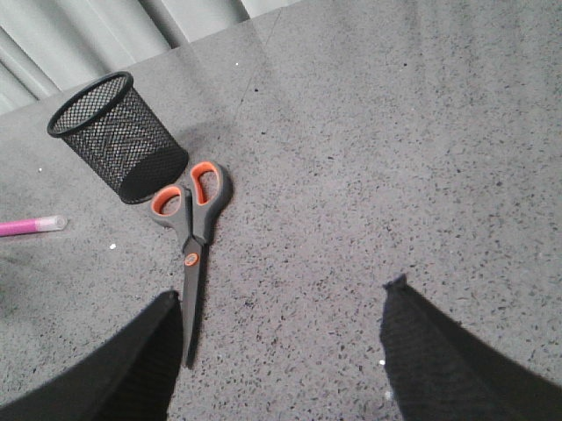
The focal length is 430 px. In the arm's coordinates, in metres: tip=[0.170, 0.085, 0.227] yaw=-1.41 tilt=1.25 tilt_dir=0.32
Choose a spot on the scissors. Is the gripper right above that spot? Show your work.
Scissors: pixel (194, 217)
Going straight down, the gripper lands: below the image
Gap right in the image ≈ -0.126 m
Gap up in the image ≈ 0.194 m
Image right, in the arm's axes = (cos(yaw), sin(yaw)) = (cos(-1.41), sin(-1.41)) = (0.160, -0.987)
Image up, in the arm's axes = (-sin(yaw), cos(yaw)) = (0.987, 0.160)
Move = gap right × image right + gap up × image up = -0.126 × (0.160, -0.987) + 0.194 × (0.987, 0.160) = (0.171, 0.155) m
Target = tip + move = (0.170, 0.085) + (0.171, 0.155) = (0.341, 0.240) m
Length of the move = √(0.171² + 0.155²) = 0.231 m
Lined up (within 0.02 m)? 0.231 ≥ 0.02, so no
